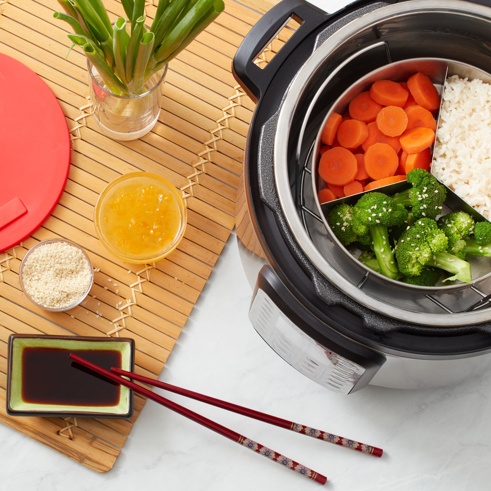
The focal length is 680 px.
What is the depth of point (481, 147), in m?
0.486
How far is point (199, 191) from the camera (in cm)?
55.4
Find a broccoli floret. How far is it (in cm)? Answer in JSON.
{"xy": [377, 226], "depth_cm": 47.2}
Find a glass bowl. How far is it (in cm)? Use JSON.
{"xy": [111, 194], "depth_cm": 53.8}
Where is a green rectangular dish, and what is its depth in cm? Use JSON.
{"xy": [69, 346], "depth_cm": 51.8}
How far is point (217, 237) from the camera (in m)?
0.551
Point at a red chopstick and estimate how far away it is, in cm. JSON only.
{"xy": [256, 416], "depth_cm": 51.4}
